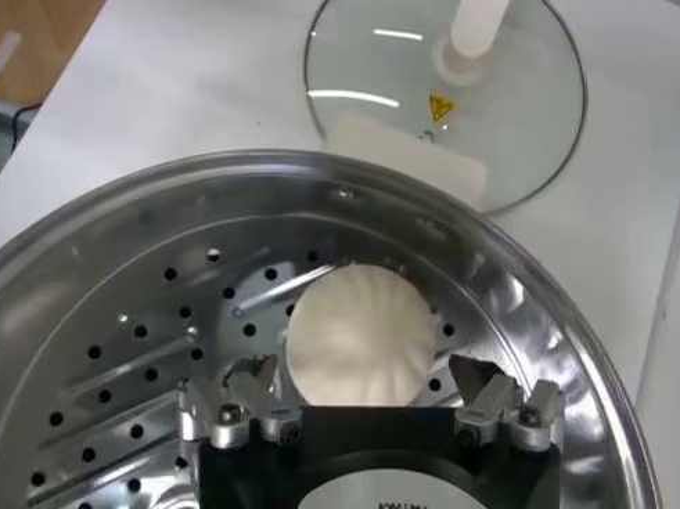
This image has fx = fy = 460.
Q: Give me the depth of the spot at column 220, row 26.
A: approximately 45.2 cm
Q: is the spot at column 158, row 443 further away than 17 cm from cam
Answer yes or no.
A: yes
Q: Find the distance between the cream-white domed baozi located at column 359, row 336 and the spot at column 21, row 327.
A: approximately 14.9 cm
Q: Work out how far the spot at column 21, row 327 is from the camera's viewpoint.
A: approximately 20.0 cm
Q: Is the spot at column 57, row 242 less than 10 cm away from where the picture was taken? Answer yes or no.
A: no
Q: the depth at the cream-white domed baozi located at column 359, row 336?
A: approximately 20.7 cm
Q: If I'm looking through this camera, how far away is the spot at column 410, row 31?
A: approximately 46.5 cm
Q: Measure the spot at column 90, row 184 to the spot at column 410, row 31, straight line.
A: approximately 34.0 cm
